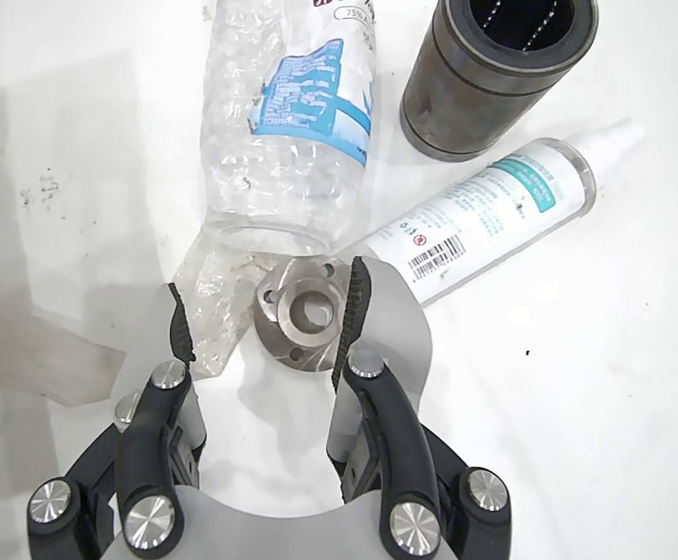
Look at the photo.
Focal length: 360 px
[INFO] measured depth of the bottle at (286, 94): 13.0 cm.
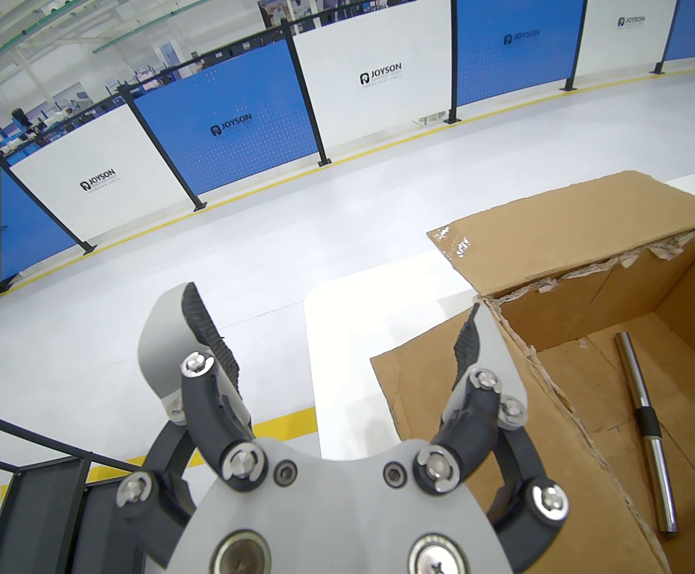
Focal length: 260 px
[INFO] measured depth of the box at (569, 239): 24.5 cm.
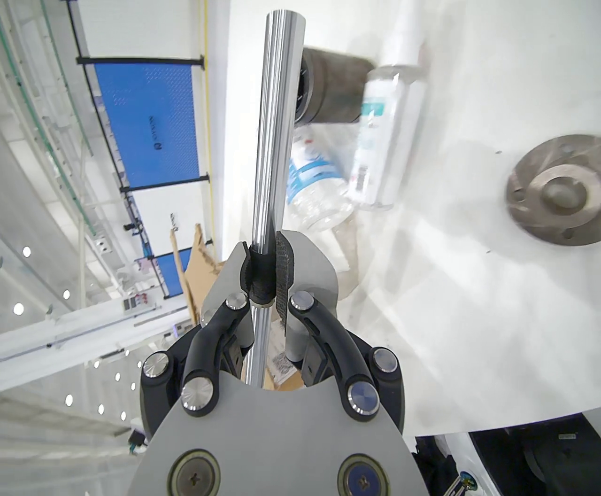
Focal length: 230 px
[INFO] measured depth of the spot at (96, 324): 383.7 cm.
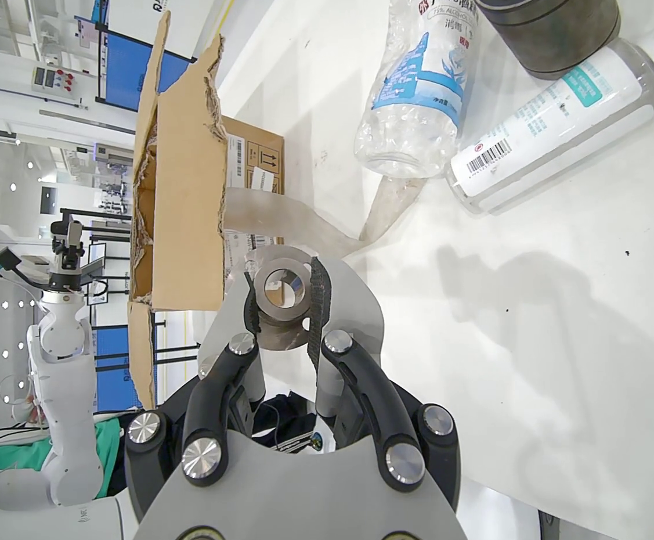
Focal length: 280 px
[INFO] measured depth of the spot at (342, 66): 30.1 cm.
